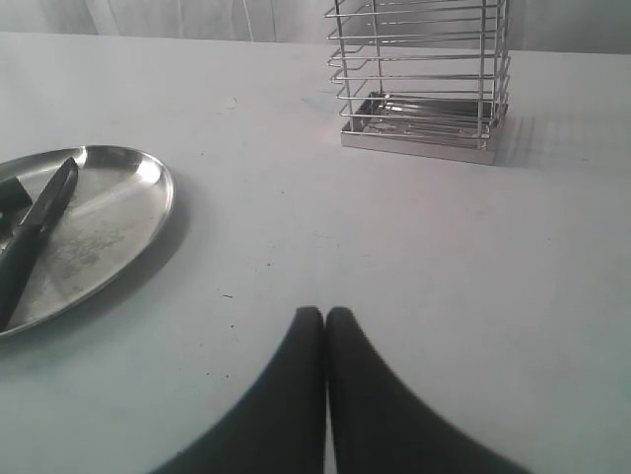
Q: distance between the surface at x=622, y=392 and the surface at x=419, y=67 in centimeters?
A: 50.2 cm.
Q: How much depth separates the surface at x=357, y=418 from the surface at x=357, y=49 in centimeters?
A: 65.6 cm.
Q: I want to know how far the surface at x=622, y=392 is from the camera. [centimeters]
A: 26.2 cm.
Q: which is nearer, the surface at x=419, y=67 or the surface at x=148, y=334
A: The surface at x=148, y=334.
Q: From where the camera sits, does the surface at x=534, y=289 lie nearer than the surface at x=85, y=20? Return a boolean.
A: True
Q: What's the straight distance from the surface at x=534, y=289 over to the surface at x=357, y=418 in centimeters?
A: 29.2 cm.
